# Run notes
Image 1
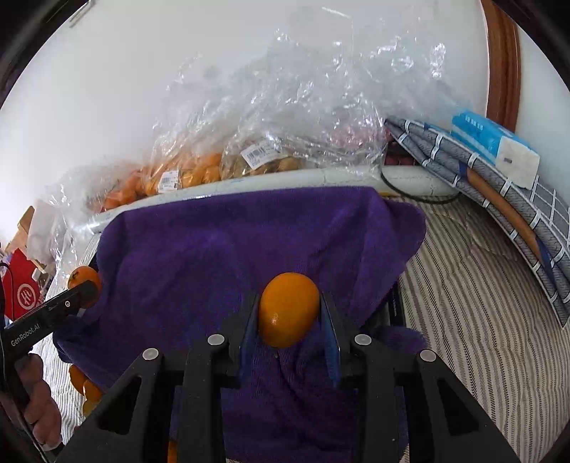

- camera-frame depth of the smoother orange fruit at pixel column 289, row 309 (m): 0.098
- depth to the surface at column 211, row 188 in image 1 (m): 0.238
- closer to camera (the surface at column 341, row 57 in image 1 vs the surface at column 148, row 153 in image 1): surface at column 341, row 57 in image 1
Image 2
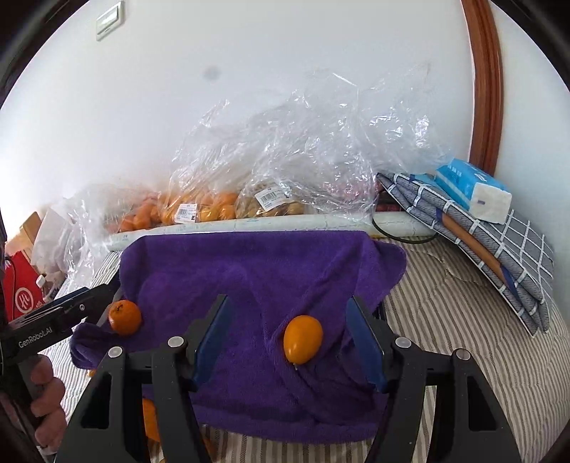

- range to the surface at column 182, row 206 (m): 0.366
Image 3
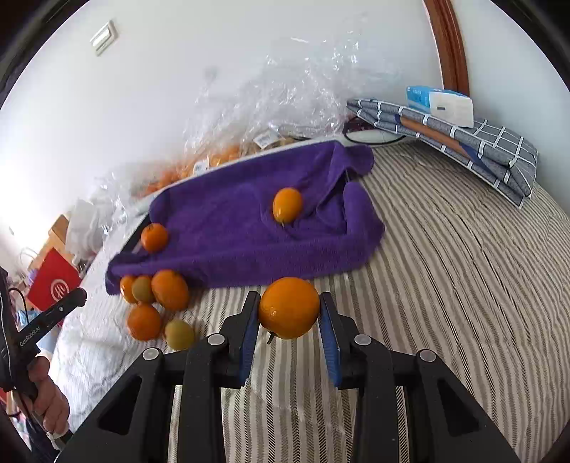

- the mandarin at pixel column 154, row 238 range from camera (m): 0.265
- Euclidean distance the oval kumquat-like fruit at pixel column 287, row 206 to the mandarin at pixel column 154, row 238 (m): 0.193
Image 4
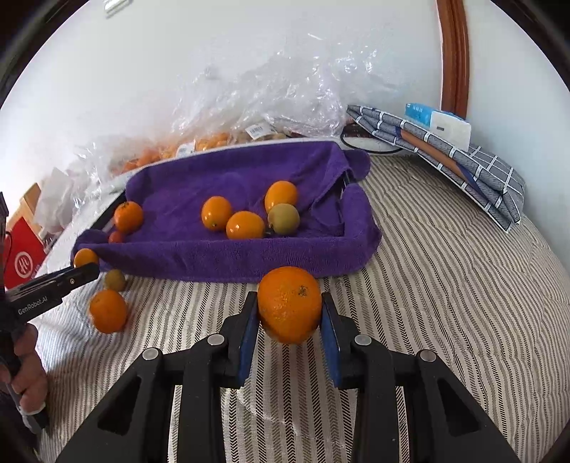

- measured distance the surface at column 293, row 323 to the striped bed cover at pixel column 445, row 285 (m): 0.132
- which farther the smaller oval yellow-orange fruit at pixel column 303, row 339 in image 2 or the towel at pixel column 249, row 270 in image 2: towel
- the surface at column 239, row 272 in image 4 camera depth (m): 0.162
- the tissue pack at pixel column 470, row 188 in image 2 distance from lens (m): 0.226
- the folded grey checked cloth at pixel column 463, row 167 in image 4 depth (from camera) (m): 0.199
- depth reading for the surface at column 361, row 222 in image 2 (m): 0.263
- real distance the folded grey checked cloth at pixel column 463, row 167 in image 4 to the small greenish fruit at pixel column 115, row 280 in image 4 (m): 0.412
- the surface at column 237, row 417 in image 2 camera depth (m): 0.106
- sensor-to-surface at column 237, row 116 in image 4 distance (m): 0.386
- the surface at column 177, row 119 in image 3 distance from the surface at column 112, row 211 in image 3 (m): 0.269
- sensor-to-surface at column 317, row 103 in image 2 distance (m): 0.239
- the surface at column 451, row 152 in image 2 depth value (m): 0.361
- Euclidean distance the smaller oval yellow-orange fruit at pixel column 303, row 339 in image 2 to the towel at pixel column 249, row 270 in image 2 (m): 0.118
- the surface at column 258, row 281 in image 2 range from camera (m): 0.236
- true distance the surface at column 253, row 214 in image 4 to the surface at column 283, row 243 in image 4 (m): 0.052
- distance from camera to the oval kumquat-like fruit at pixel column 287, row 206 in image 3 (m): 0.219
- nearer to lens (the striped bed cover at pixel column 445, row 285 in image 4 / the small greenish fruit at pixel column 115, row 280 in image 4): striped bed cover
